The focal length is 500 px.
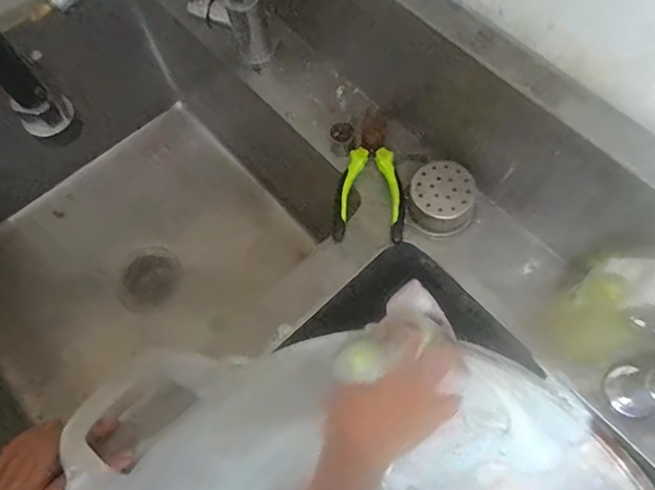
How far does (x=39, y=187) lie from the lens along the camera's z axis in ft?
2.945

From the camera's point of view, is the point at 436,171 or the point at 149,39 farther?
the point at 149,39

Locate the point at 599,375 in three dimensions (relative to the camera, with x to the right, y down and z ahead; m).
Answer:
(0.250, 0.119, 0.462)

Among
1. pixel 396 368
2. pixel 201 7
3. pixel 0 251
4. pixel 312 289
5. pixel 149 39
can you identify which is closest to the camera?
pixel 396 368

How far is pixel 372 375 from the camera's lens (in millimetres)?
438

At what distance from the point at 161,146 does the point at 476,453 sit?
0.752 metres

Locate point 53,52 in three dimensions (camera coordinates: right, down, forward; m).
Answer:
(-0.388, -0.274, 0.704)

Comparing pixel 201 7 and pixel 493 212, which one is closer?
pixel 493 212

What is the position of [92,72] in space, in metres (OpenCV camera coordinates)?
(-0.371, -0.273, 0.785)

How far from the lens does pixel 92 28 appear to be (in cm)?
70.4

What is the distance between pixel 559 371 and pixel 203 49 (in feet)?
2.517

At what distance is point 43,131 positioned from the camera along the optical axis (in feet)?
1.656

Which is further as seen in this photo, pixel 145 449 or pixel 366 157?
pixel 366 157

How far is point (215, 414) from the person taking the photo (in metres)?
0.470

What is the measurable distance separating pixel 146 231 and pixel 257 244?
203mm

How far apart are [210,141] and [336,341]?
597 millimetres

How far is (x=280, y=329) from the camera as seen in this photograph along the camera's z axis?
488mm

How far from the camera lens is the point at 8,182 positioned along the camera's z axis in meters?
0.843

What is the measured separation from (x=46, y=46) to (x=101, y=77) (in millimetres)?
118

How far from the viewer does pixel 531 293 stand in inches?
19.53

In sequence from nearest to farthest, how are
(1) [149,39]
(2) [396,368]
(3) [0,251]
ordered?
(2) [396,368] < (1) [149,39] < (3) [0,251]

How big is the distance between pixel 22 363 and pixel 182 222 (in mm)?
339

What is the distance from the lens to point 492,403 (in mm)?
515
